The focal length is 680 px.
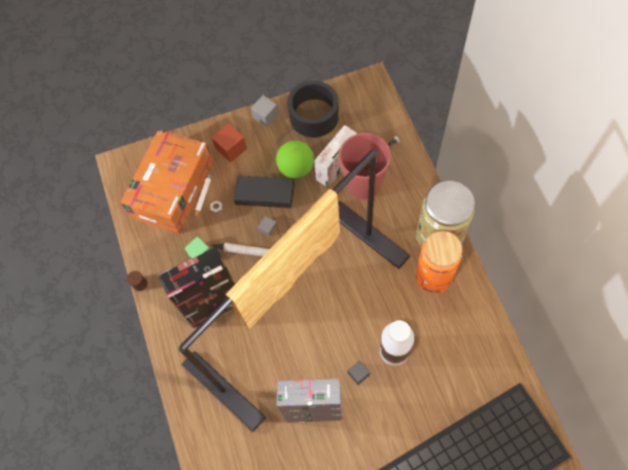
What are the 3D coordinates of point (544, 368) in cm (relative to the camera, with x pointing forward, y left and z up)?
(157.4, -54.3, -31.6)

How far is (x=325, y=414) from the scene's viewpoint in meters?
0.995

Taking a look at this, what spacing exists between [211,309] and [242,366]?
0.106 m

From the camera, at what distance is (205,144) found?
1191 millimetres

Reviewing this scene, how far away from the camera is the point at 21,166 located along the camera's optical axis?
2.242 meters

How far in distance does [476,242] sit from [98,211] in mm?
1183

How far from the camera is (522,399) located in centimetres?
103.6

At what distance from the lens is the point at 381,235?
3.815 feet

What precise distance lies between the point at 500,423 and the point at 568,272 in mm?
385

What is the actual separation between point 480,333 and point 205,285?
17.78 inches

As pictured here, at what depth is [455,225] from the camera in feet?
3.398

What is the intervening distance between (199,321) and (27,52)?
68.34 inches

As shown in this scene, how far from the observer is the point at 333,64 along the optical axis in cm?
234.2

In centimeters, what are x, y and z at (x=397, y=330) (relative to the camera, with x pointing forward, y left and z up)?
(98.1, -12.2, -14.0)

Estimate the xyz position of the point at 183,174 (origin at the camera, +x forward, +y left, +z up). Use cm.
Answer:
(116.9, 22.3, 10.4)

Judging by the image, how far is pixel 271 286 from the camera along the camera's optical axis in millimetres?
904

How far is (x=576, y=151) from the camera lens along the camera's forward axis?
109.6 centimetres

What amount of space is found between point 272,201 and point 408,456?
482mm
